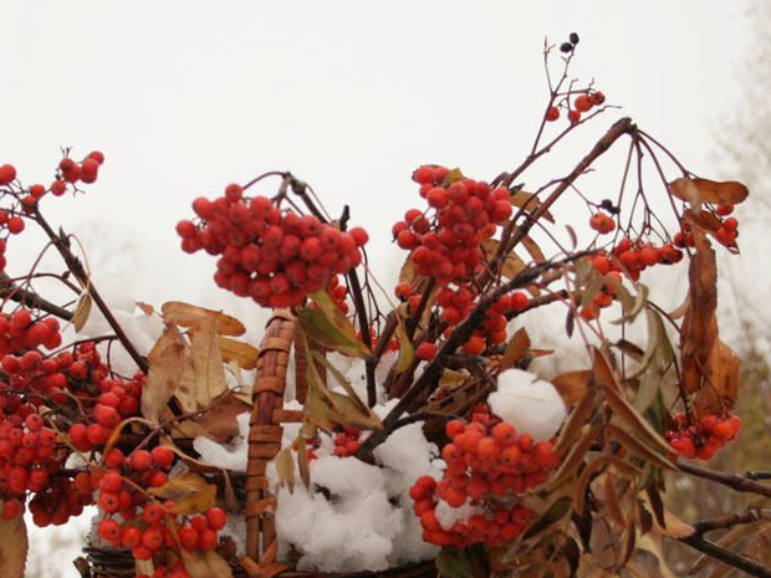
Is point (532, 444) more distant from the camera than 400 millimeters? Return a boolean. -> True
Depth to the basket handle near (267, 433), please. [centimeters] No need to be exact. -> Approx. 58 centimeters.
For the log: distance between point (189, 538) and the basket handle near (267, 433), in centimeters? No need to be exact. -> Approx. 6 centimeters.
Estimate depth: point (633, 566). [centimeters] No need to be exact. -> Approx. 56 centimeters.
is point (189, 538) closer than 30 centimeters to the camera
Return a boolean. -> False
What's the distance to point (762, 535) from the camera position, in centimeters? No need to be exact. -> Approx. 66 centimeters.
